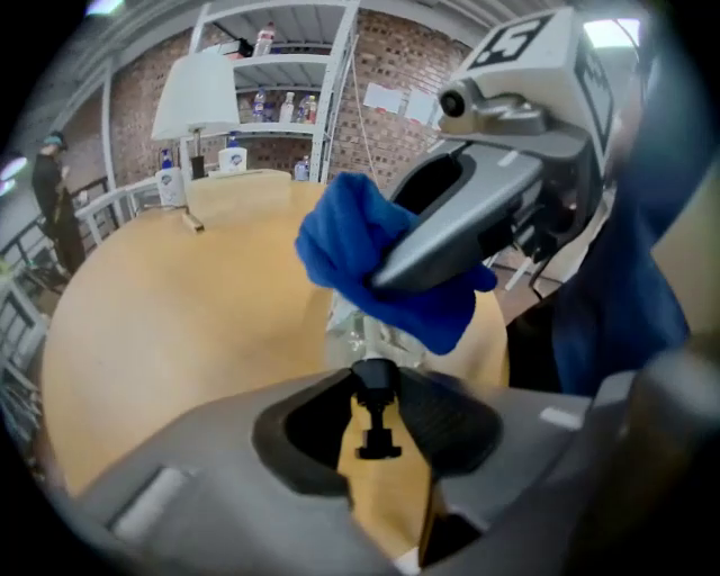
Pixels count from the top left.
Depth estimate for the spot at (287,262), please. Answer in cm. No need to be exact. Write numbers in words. Twenty-two centimetres
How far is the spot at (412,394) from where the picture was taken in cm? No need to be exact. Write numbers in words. Six centimetres
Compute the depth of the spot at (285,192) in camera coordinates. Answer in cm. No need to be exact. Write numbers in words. Thirty-seven centimetres
